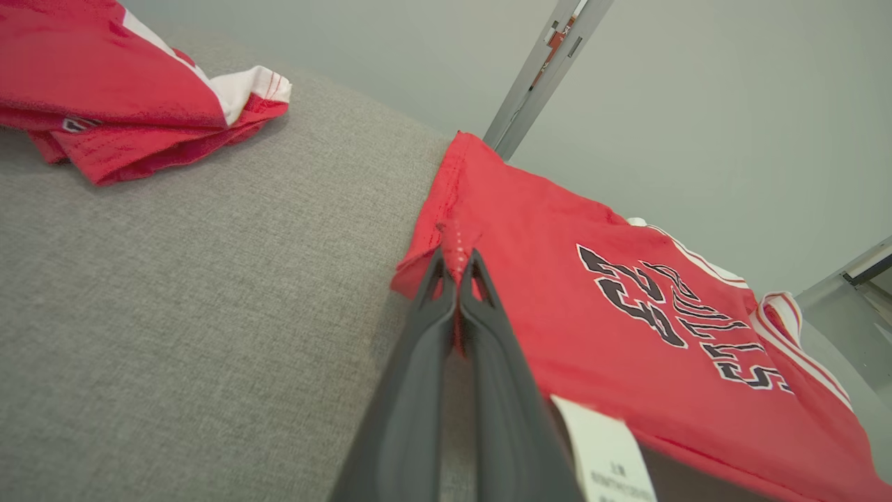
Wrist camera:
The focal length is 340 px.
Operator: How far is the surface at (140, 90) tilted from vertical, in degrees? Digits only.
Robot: 80
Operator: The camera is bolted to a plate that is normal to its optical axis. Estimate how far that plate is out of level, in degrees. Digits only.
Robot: 47
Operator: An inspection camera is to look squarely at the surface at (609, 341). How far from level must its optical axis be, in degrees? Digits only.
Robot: 87
